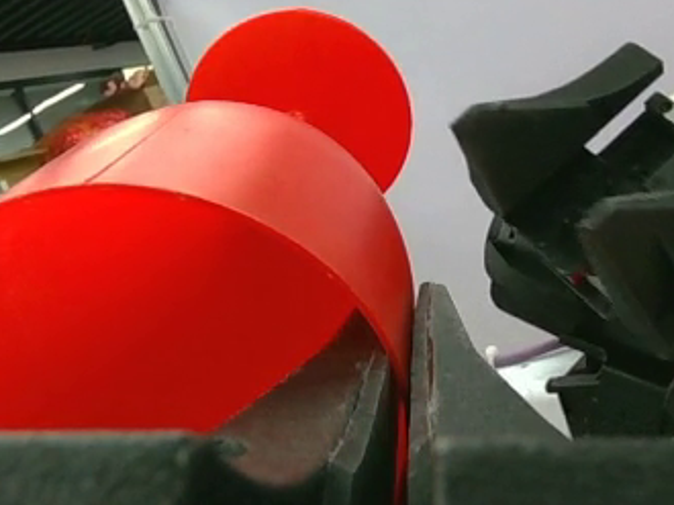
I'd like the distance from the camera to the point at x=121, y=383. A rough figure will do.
16 cm
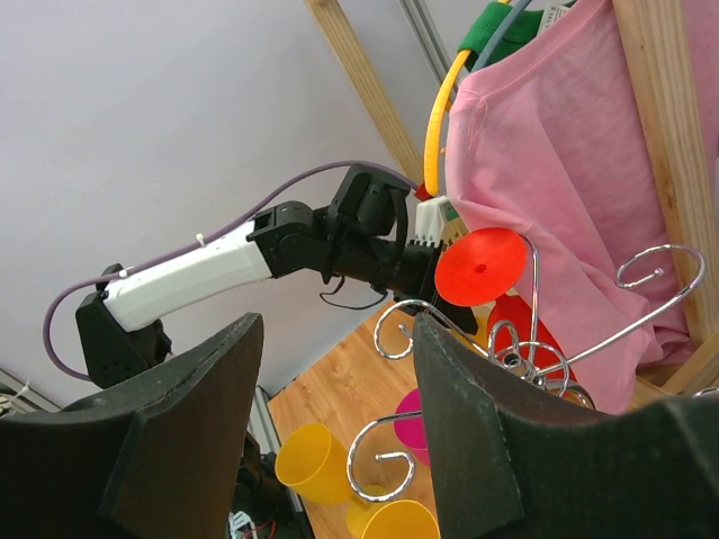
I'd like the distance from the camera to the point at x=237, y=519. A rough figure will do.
71 cm
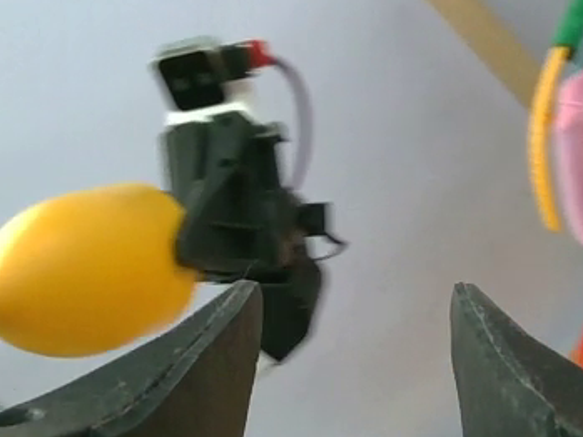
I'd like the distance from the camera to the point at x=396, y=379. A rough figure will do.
99 cm
